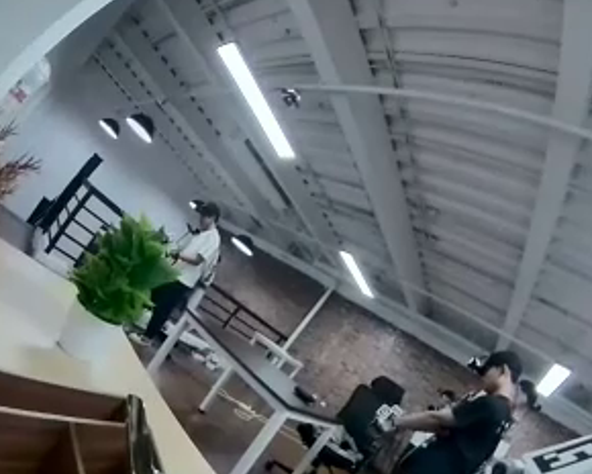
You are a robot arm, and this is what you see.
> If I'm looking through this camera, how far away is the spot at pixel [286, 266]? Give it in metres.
The camera is separated from the spot at pixel [286, 266] by 5.16 meters.
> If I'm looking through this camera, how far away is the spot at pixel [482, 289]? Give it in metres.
The camera is separated from the spot at pixel [482, 289] by 3.38 meters.
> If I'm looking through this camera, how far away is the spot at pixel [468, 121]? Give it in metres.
The camera is separated from the spot at pixel [468, 121] by 2.02 meters.
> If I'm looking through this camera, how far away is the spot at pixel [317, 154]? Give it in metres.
The camera is separated from the spot at pixel [317, 154] by 3.91 meters.
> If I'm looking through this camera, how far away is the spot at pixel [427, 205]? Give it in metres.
The camera is separated from the spot at pixel [427, 205] by 3.08 meters.
